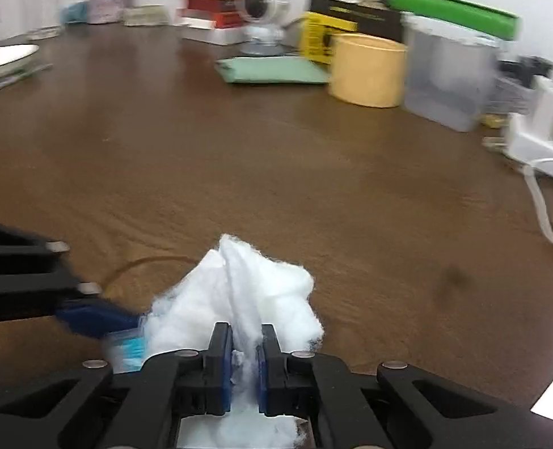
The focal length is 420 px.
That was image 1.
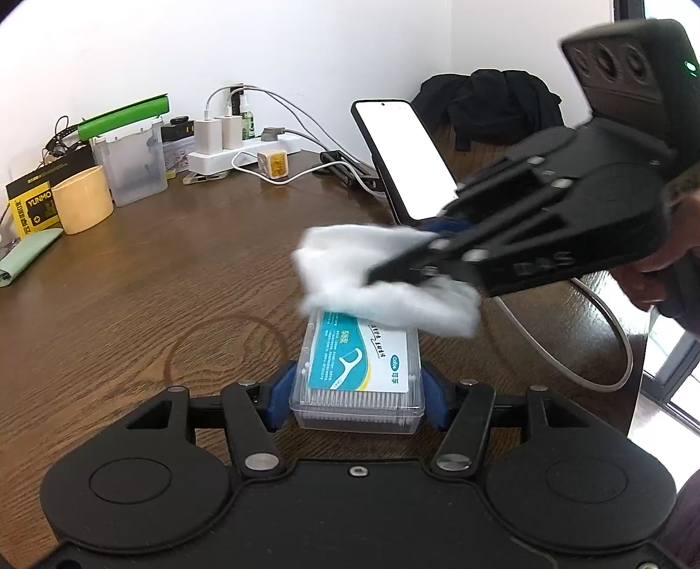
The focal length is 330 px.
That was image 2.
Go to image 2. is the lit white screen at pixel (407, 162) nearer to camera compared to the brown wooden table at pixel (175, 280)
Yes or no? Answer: no
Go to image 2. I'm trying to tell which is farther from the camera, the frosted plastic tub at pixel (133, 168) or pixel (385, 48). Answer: pixel (385, 48)
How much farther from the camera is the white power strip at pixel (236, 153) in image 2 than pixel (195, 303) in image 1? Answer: 29.7 cm
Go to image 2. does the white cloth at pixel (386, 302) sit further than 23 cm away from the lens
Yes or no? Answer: no
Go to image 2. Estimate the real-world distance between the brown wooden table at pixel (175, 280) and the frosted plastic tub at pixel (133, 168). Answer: 29.1 cm
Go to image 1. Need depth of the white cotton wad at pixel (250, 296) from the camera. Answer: 15.0 cm
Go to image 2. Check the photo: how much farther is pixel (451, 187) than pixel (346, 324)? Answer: 14.5 cm
